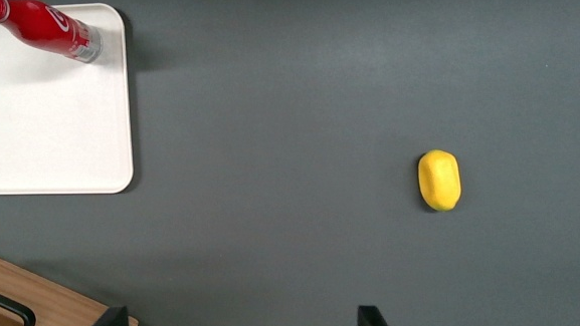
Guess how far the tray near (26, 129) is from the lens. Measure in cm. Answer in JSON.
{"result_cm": 55.6}
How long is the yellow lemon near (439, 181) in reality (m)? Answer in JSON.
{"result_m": 0.081}
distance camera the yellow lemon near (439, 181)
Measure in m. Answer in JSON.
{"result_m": 0.491}
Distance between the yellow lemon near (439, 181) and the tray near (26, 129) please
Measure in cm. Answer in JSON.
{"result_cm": 57.5}
